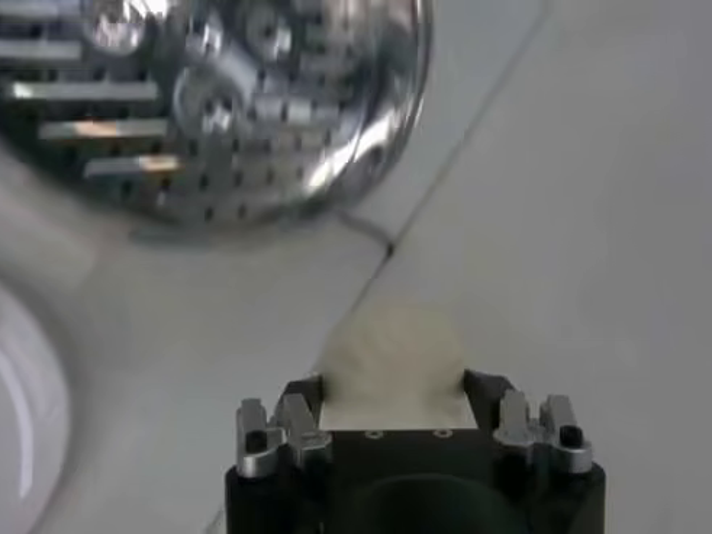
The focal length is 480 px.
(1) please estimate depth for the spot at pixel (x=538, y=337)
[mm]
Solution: about 728 mm
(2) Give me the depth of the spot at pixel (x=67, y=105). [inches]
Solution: about 11.7 in
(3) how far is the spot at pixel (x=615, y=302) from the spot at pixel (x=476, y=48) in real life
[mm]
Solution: about 483 mm
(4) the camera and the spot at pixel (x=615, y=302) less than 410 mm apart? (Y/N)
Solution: N
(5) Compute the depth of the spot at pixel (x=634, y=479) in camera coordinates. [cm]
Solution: about 79.5 cm
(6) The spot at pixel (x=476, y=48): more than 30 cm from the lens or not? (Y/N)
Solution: Y
